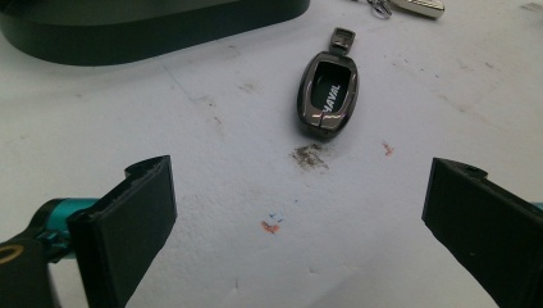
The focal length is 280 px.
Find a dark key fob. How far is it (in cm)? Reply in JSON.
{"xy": [328, 86], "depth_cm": 20.4}
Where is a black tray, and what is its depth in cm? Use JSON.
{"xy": [76, 32], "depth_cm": 18.1}
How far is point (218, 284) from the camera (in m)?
0.12
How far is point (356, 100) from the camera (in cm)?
21.6
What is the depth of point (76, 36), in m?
0.18
